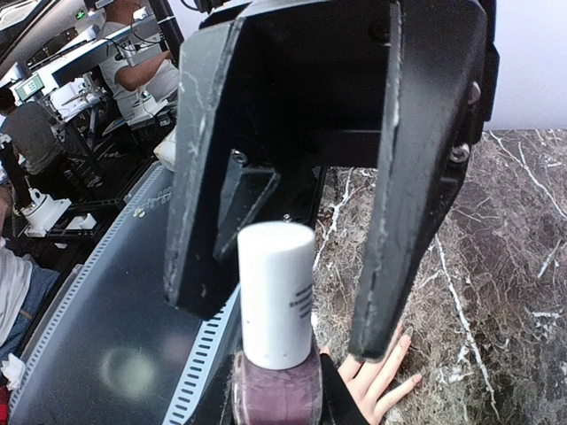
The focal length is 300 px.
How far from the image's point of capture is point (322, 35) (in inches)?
2.97

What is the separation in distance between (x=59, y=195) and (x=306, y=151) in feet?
10.655

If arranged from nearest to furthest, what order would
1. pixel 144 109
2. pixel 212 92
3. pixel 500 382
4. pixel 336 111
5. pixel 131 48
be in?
1. pixel 212 92
2. pixel 336 111
3. pixel 500 382
4. pixel 131 48
5. pixel 144 109

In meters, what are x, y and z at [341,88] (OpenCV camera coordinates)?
(0.021, -0.040, 0.089)

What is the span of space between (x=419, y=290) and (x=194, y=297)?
1.116 feet

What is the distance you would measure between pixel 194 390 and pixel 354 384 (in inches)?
7.60

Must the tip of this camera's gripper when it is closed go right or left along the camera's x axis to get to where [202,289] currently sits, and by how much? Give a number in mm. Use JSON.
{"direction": "left", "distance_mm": 18}

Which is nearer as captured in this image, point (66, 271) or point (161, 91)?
point (66, 271)

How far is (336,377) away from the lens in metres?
0.071

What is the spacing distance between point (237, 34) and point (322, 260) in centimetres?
37.0

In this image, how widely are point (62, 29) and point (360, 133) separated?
6.383m

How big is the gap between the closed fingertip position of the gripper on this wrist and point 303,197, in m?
0.066

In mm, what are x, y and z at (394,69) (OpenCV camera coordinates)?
(24, -28, 52)

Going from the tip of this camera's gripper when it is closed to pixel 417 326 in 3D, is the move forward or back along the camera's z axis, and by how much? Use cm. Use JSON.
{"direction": "forward", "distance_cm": 21.0}

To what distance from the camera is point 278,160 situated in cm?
10.1

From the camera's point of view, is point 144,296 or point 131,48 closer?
point 144,296

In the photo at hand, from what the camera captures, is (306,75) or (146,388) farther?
(146,388)

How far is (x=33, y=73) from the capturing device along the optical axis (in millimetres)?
2252

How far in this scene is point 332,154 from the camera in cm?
11.6

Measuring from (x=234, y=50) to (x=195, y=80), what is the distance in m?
0.013

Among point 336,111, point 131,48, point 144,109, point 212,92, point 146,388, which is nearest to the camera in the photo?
point 212,92

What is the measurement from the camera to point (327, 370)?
2.86 inches

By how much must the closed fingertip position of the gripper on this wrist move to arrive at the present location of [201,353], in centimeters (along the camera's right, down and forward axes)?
(-9.5, 12.9, 26.3)

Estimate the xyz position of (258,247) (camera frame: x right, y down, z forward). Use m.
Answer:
(-0.003, 0.006, 0.056)

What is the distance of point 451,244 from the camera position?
0.365 metres

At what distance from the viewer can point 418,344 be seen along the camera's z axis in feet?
0.944

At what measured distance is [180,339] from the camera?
0.381 metres
